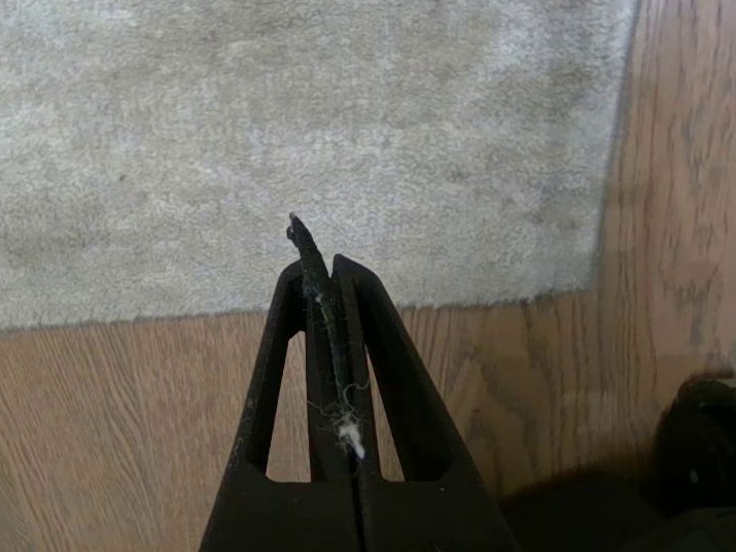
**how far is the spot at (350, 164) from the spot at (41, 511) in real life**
About 41.3 cm, straight-line.

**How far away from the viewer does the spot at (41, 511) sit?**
Depth: 55.8 cm.

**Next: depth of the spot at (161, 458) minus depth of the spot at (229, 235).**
7.9 cm more distance.

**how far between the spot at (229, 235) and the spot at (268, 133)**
About 7.7 cm, straight-line.

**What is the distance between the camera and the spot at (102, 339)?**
Close to 49.8 cm.

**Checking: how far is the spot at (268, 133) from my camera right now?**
I'd say 44.7 cm.

